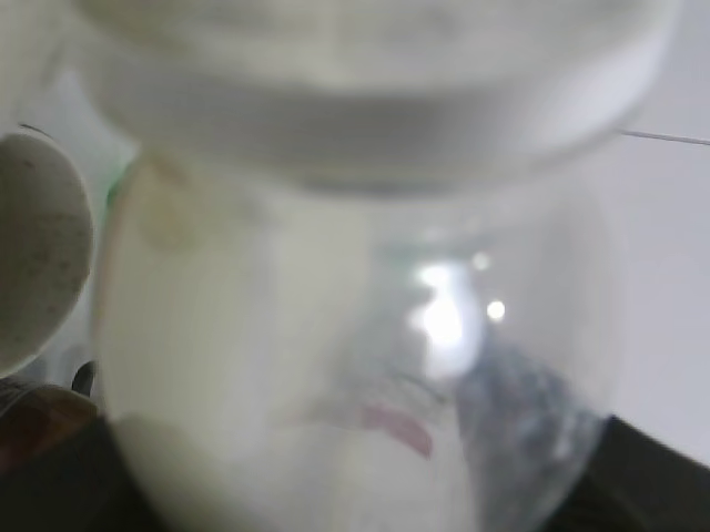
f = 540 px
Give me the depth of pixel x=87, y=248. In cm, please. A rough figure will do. ~20 cm
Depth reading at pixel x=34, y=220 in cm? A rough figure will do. ~20 cm
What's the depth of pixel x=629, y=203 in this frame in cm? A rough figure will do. ~46 cm
